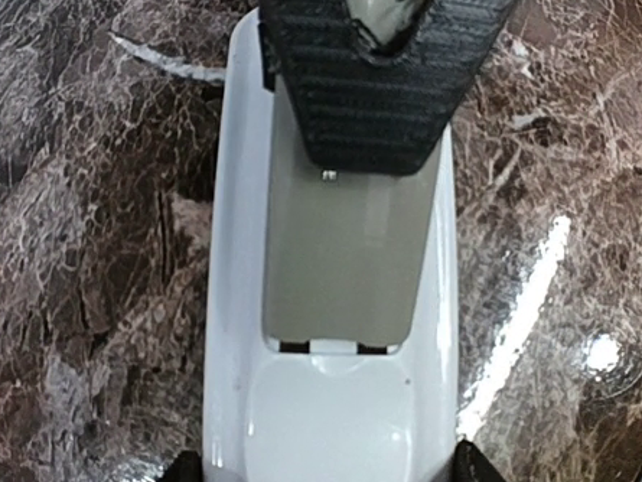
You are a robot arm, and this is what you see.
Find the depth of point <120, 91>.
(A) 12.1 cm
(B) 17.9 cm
(A) 12.1 cm
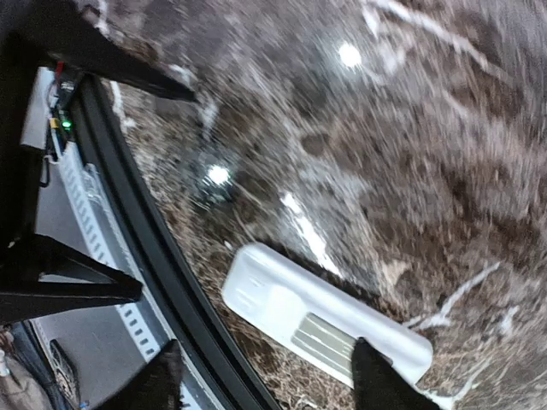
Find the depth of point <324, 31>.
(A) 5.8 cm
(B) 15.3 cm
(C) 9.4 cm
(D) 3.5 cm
(B) 15.3 cm
